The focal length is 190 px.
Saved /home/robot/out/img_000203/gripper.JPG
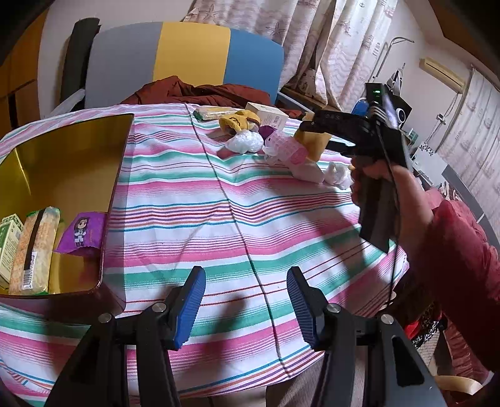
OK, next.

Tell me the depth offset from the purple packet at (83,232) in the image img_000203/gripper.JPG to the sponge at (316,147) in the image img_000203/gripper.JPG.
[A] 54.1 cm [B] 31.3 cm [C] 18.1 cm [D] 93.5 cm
C
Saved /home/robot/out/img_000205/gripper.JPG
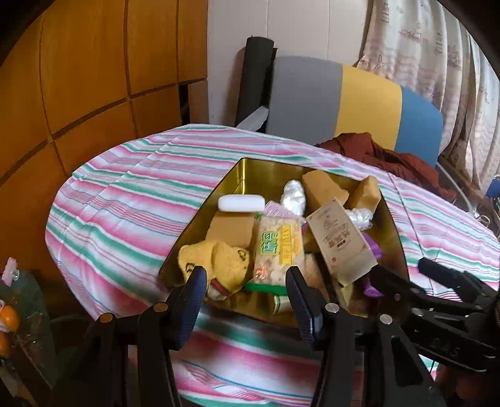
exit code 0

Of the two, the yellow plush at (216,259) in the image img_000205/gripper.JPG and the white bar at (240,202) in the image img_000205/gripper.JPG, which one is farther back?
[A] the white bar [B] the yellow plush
A
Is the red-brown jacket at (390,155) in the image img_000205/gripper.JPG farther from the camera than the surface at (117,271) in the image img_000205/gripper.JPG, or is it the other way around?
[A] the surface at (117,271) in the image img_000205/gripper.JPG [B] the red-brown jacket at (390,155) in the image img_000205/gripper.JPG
B
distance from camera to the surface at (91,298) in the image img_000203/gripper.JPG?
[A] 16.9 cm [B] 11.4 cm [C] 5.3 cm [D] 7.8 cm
D
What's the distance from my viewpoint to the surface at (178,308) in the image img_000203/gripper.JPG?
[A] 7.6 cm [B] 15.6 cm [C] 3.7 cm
A
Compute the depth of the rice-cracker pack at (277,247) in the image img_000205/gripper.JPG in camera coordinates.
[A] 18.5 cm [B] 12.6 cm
A
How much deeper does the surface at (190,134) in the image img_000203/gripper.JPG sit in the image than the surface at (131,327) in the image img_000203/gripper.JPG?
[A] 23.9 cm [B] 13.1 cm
A
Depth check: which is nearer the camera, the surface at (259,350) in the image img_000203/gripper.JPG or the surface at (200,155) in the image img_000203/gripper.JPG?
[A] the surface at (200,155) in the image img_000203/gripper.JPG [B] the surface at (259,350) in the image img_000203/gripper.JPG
B
